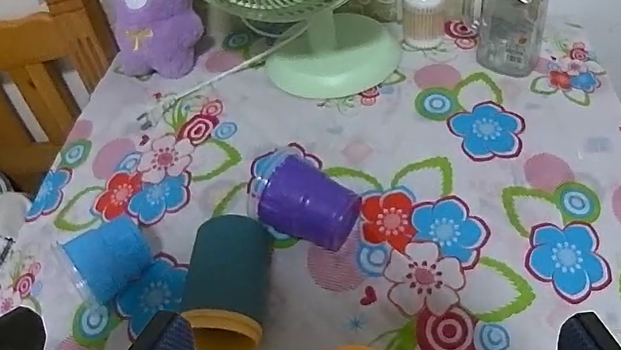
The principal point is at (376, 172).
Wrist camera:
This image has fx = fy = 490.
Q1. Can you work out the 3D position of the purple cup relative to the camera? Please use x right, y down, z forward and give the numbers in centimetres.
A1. (-6.4, 1.5, 40.1)

